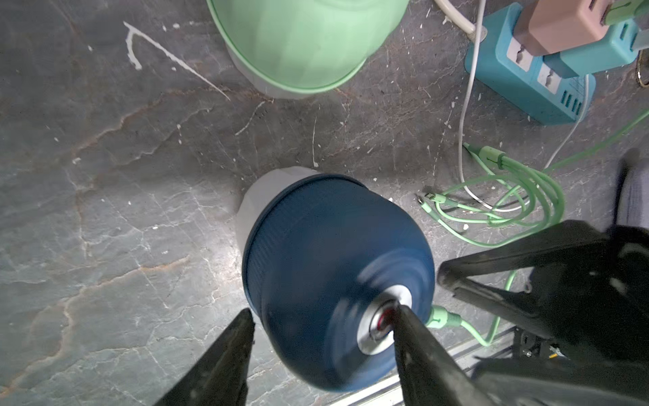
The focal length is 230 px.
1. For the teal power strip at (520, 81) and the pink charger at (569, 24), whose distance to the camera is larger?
The teal power strip
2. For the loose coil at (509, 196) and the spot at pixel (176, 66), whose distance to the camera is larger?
The loose coil at (509, 196)
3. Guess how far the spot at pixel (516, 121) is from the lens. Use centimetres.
~26.3 cm
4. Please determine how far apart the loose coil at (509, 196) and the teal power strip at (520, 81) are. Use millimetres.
~127 mm
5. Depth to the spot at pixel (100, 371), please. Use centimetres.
~16.9 cm
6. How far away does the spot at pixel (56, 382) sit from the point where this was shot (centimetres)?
~16.2 cm
